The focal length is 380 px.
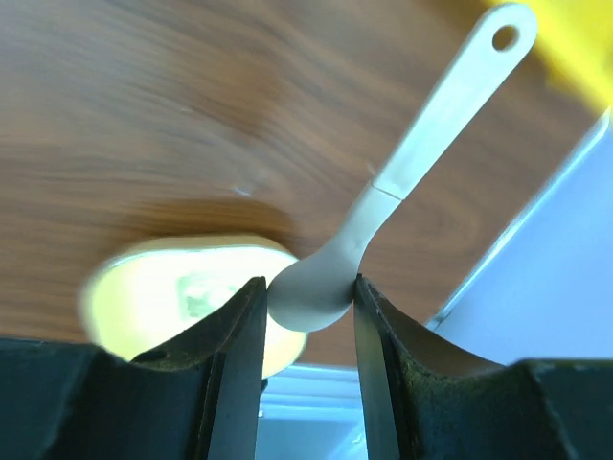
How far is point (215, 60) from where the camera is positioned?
0.636ft

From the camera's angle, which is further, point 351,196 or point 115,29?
point 351,196

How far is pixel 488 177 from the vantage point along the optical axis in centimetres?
28.8

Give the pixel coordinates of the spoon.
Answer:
(382, 181)

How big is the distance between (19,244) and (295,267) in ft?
0.645

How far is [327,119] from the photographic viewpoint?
0.229m

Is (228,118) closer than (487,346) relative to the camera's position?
Yes

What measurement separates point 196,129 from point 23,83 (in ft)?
0.269

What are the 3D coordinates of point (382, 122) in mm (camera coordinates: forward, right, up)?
(238, 43, 72)

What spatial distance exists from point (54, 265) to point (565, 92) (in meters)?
0.365

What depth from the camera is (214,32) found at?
186mm

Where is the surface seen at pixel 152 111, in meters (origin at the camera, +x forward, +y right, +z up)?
(0.202, -0.087, 0.067)

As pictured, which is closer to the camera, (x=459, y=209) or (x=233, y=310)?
(x=233, y=310)

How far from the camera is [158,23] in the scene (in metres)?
0.178

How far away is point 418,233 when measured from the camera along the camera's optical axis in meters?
0.306

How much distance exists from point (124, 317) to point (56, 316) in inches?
2.29

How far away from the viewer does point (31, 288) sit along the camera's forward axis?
250 millimetres

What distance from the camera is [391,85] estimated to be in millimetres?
225
